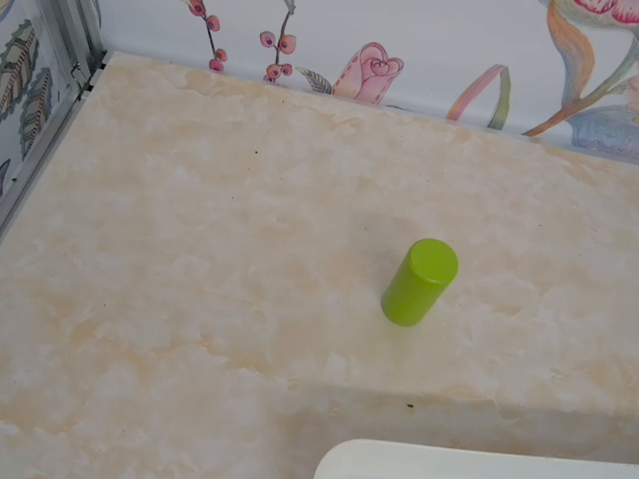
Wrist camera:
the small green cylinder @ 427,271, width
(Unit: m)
0.029 m
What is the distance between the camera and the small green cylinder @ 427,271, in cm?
26.0 cm
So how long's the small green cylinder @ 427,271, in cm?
5.8 cm
